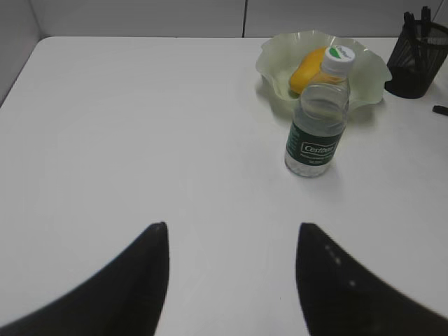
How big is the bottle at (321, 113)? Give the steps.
Actual span ≈ 16.8 cm
Opposite edges: (301, 175), (344, 46)
Apparent span = √((344 - 301)² + (175 - 46)²) = 136 px
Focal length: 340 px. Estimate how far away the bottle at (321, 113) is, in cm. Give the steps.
Depth = focal length · actual span / apparent span = 340 · 16.8 / 136 = 42.0 cm
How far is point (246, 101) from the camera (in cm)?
56.2
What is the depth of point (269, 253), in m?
0.38
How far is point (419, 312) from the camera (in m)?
0.07
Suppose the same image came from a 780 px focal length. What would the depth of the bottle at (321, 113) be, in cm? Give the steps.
Depth = focal length · actual span / apparent span = 780 · 16.8 / 136 = 96.4 cm
